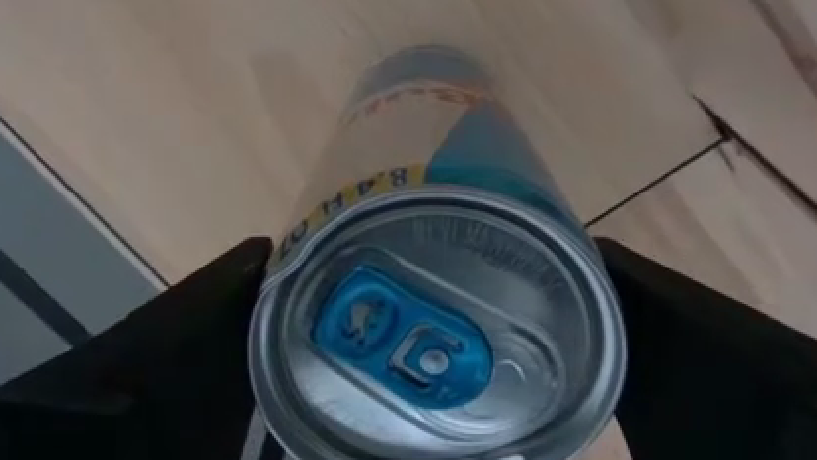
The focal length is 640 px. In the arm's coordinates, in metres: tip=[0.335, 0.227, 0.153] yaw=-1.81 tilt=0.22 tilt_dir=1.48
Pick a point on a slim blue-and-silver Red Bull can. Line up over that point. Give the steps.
Slim blue-and-silver Red Bull can: pixel (433, 330)
Where the gripper would land: (432, 271)
Error right in the image ≈ 0.003 m
Error up in the image ≈ 0.004 m
Image right, in the arm's axes = (cos(yaw), sin(yaw)) = (cos(-1.81), sin(-1.81)) = (-0.237, -0.972)
Image up, in the arm's axes = (-sin(yaw), cos(yaw)) = (0.972, -0.237)
Move = error right * image right + error up * image up = 0.003 * (-0.237, -0.972) + 0.004 * (0.972, -0.237) = (0.003, -0.004) m
New position = tip + move = (0.335, 0.227) + (0.003, -0.004) = (0.338, 0.223) m
Length of the move = sqrt(0.003^2 + (-0.004)^2) = 0.005 m
Lined up already (within 0.02 m)? 0.005 < 0.02, so yes
